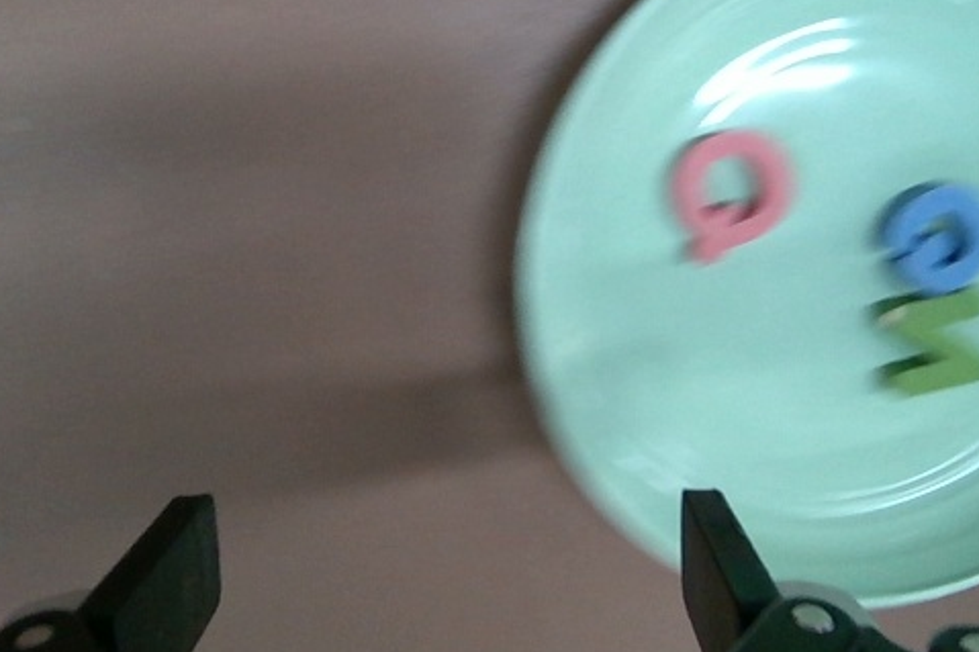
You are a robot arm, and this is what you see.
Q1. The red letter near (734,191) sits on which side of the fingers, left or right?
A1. I'm going with right.

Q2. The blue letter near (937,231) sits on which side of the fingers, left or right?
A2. I'm going with right.

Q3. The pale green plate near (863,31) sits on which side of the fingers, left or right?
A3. I'm going with right.

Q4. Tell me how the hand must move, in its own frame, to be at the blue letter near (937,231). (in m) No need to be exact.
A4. The fingertips will meet the blue letter near (937,231) after a gripper-frame move of 0.14m to the right, 0.05m up and 0.07m forward.

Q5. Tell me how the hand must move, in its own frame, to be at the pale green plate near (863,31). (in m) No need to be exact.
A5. Move 0.11m to the right, 0.10m up and 0.06m forward.

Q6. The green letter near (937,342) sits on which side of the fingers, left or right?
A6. I'm going with right.

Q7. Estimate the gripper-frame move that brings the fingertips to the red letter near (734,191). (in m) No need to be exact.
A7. In the end effector's own frame, reaching the red letter near (734,191) takes a move of 0.08m to the right, 0.06m up and 0.06m forward.

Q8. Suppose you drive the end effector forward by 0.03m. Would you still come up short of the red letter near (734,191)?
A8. yes

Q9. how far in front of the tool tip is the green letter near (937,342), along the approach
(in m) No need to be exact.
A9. I'd say 0.07m.

